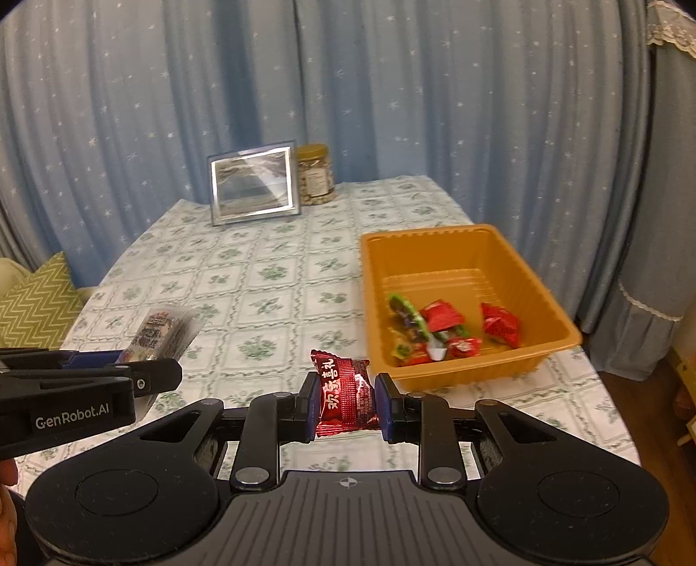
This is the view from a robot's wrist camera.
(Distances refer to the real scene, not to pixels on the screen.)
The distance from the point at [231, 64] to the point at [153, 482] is 103 cm.
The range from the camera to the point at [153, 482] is 5 cm.
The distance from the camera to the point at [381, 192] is 80 cm.
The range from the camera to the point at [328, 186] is 78 cm.
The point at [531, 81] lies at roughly 76 cm from the camera.
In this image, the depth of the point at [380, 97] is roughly 81 cm.
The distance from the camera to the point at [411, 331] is 37 cm.
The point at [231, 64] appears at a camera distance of 76 cm.
